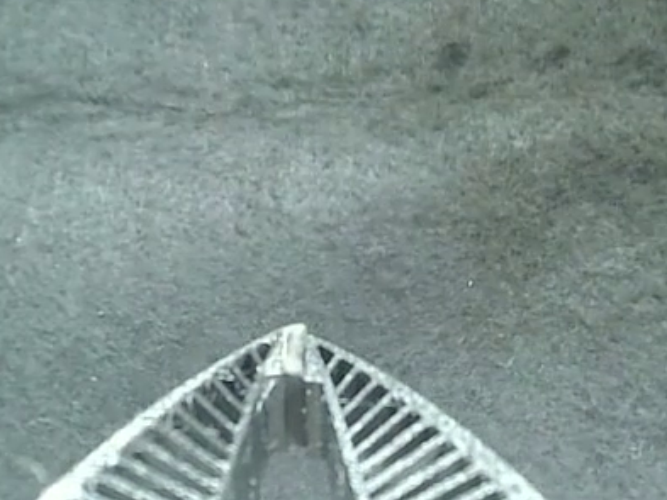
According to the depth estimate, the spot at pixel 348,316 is 19.0 cm from the camera.
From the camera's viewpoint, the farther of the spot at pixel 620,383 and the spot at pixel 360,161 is the spot at pixel 360,161.
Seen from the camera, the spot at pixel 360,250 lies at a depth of 19.9 cm.
